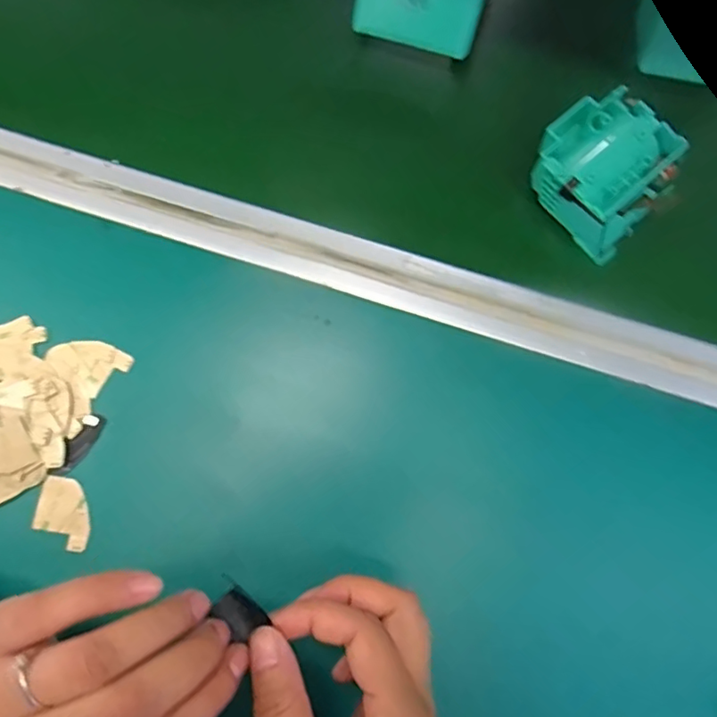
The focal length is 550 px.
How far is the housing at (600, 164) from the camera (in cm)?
33.7
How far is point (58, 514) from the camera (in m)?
0.305
